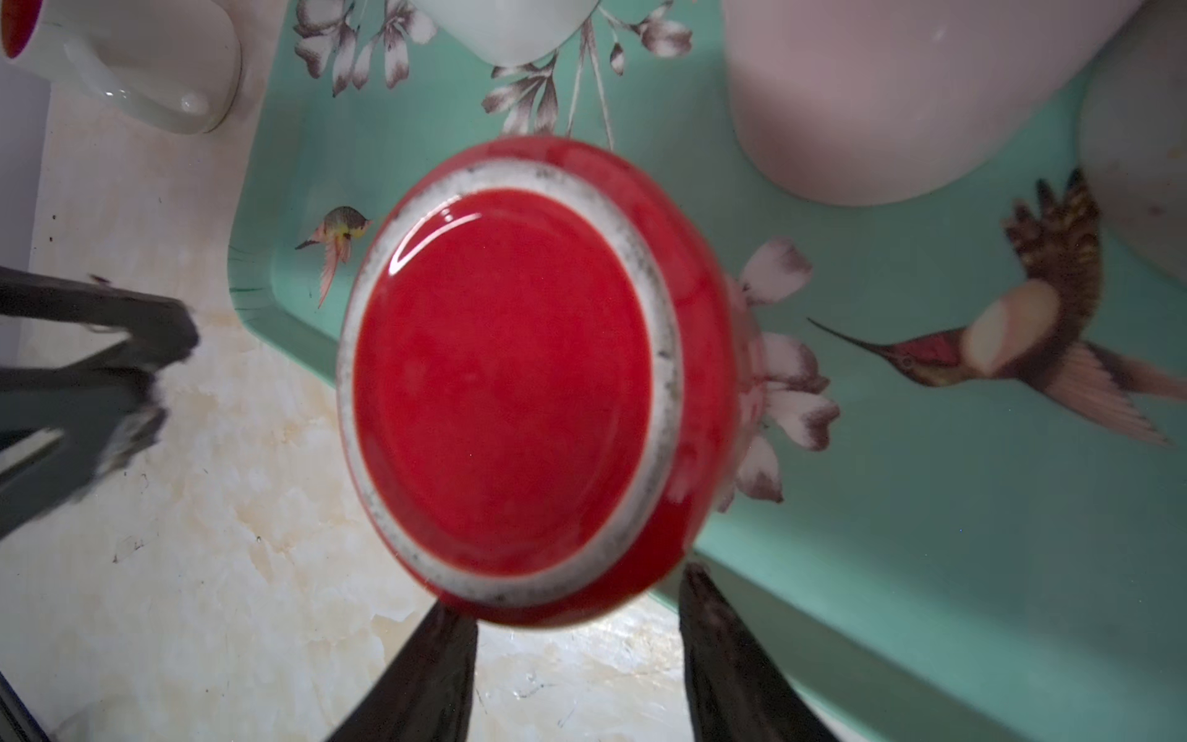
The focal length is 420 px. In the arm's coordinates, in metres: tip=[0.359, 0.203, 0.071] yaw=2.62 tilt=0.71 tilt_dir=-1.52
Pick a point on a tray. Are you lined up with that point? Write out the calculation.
Tray: at (958, 578)
Where the gripper would land if lowered straight down: (580, 594)
Gap right in the picture ≈ 0.084 m
Gap up in the picture ≈ -0.002 m
Picture right, in the arm's axes = (cos(yaw), sin(yaw)) = (cos(2.62), sin(2.62)) = (-0.867, 0.498)
Picture up, in the arm's axes = (-sin(yaw), cos(yaw)) = (-0.498, -0.867)
Move = gap right × picture right + gap up × picture up = 0.084 × (-0.867, 0.498) + (-0.002) × (-0.498, -0.867) = (-0.072, 0.044) m
New position = tip + move = (0.359, 0.203) + (-0.072, 0.044) = (0.287, 0.247) m
Distance to move = √((-0.072)² + 0.044²) = 0.084 m
Lined up (within 0.02 m)? 0.084 ≥ 0.02, so no
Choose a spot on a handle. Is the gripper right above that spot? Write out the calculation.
Handle: at (183, 122)
Where the gripper would land if lowered straight down: (580, 594)
Gap right in the picture ≈ -0.278 m
Gap up in the picture ≈ 0.199 m
Picture right, in the arm's axes = (cos(yaw), sin(yaw)) = (cos(2.62), sin(2.62)) = (-0.867, 0.498)
Picture up, in the arm's axes = (-sin(yaw), cos(yaw)) = (-0.498, -0.867)
Move = gap right × picture right + gap up × picture up = -0.278 × (-0.867, 0.498) + 0.199 × (-0.498, -0.867) = (0.142, -0.311) m
New position = tip + move = (0.359, 0.203) + (0.142, -0.311) = (0.501, -0.108) m
Distance to move = √(0.142² + (-0.311)²) = 0.342 m
Lined up (within 0.02 m)? 0.342 ≥ 0.02, so no
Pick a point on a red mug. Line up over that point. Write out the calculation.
Red mug: at (550, 351)
Where the gripper would land if lowered straight down: (580, 594)
Gap right in the picture ≈ 0.007 m (measured parallel to the ground, though from here the point appears left of the landing spot)
Gap up in the picture ≈ 0.048 m
Picture right, in the arm's axes = (cos(yaw), sin(yaw)) = (cos(2.62), sin(2.62)) = (-0.867, 0.498)
Picture up, in the arm's axes = (-sin(yaw), cos(yaw)) = (-0.498, -0.867)
Move = gap right × picture right + gap up × picture up = 0.007 × (-0.867, 0.498) + 0.048 × (-0.498, -0.867) = (-0.030, -0.038) m
New position = tip + move = (0.359, 0.203) + (-0.030, -0.038) = (0.329, 0.165) m
Distance to move = √((-0.030)² + (-0.038)²) = 0.048 m
Lined up already (within 0.02 m)? 0.048 ≥ 0.02, so no
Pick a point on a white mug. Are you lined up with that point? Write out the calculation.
White mug: at (150, 55)
Where the gripper would land if lowered straight down: (580, 594)
Gap right in the picture ≈ -0.273 m
Gap up in the picture ≈ 0.225 m
Picture right, in the arm's axes = (cos(yaw), sin(yaw)) = (cos(2.62), sin(2.62)) = (-0.867, 0.498)
Picture up, in the arm's axes = (-sin(yaw), cos(yaw)) = (-0.498, -0.867)
Move = gap right × picture right + gap up × picture up = -0.273 × (-0.867, 0.498) + 0.225 × (-0.498, -0.867) = (0.125, -0.331) m
New position = tip + move = (0.359, 0.203) + (0.125, -0.331) = (0.484, -0.128) m
Distance to move = √(0.125² + (-0.331)²) = 0.354 m
Lined up (within 0.02 m)? 0.354 ≥ 0.02, so no
